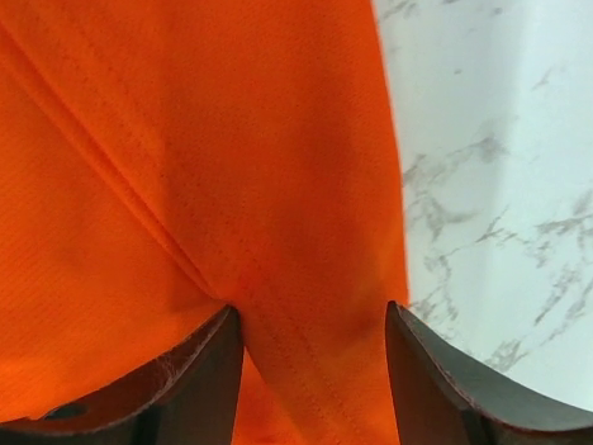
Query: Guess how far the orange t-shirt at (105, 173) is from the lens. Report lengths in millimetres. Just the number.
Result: 134
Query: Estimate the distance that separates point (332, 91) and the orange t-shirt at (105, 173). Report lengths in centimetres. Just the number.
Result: 6.6
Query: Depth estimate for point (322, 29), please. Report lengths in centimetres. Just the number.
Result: 13.8
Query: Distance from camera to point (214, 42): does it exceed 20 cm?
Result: No.
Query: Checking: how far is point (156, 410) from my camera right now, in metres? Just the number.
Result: 0.074
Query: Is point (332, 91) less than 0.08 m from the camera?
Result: No.
